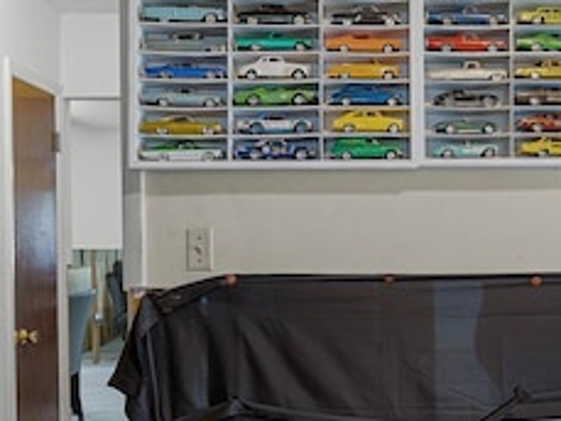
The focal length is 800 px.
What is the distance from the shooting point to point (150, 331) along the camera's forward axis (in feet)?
7.21

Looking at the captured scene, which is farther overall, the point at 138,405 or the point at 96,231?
the point at 96,231

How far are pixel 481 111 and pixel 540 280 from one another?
50 cm

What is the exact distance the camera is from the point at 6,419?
3370 millimetres

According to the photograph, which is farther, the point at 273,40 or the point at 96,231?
the point at 96,231

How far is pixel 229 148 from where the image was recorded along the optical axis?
2.20m

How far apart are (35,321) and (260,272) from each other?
177 centimetres

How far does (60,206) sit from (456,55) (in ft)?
8.11

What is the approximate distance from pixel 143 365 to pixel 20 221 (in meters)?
1.62

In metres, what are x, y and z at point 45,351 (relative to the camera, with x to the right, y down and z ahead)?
(-1.05, 0.65, 3.79)

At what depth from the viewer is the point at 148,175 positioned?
2343 millimetres

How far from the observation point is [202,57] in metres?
2.26

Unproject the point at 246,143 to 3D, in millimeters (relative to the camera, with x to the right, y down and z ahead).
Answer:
(-84, -181, 2214)

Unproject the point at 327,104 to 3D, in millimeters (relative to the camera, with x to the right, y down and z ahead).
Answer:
(134, -289, 2195)

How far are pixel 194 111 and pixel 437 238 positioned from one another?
76 centimetres

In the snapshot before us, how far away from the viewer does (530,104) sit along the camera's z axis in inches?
84.8

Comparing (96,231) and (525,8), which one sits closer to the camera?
(525,8)

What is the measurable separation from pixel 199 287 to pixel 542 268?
0.97 m

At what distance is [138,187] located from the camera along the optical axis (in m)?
2.32

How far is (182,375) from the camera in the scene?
2.19 metres

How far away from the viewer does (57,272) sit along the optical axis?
3963 millimetres
